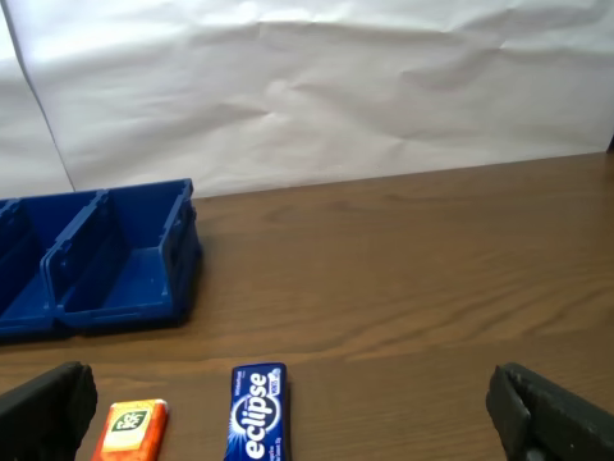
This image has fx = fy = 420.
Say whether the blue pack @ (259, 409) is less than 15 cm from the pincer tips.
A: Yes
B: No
B
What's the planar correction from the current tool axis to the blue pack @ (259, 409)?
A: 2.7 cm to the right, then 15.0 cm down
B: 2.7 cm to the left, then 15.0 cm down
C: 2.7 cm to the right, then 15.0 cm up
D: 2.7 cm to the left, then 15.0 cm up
B
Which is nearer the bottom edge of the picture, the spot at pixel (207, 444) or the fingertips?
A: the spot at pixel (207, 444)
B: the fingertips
A
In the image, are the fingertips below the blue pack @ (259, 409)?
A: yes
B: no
B
